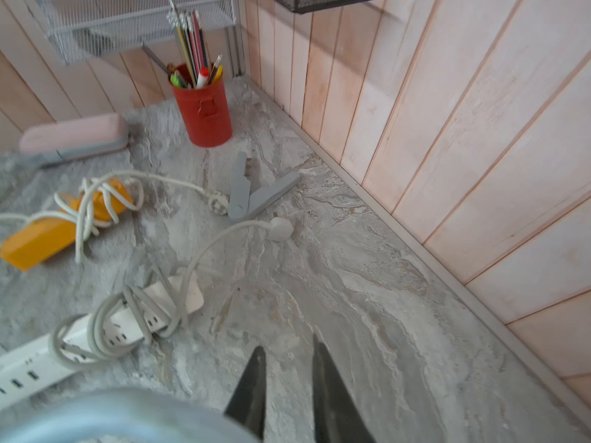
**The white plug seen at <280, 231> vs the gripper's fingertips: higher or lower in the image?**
higher

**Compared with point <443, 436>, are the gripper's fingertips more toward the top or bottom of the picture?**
top

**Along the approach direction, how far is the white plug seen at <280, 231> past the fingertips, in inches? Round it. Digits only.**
11

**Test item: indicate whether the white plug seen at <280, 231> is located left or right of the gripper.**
left

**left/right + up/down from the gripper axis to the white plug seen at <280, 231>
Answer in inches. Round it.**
left 1, down 4

